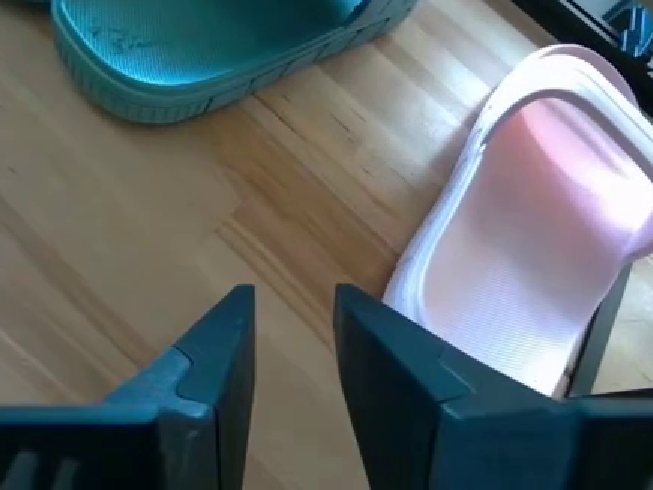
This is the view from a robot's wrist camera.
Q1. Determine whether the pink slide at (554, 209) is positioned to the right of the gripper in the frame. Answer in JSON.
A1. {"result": true}

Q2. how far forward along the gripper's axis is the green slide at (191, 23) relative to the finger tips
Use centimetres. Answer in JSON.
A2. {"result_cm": 14.5}

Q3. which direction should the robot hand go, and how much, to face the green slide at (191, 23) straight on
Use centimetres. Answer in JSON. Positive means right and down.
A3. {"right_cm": -4.0, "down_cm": -6.3}

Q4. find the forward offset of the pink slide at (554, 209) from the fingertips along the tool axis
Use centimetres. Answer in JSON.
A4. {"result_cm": 14.8}

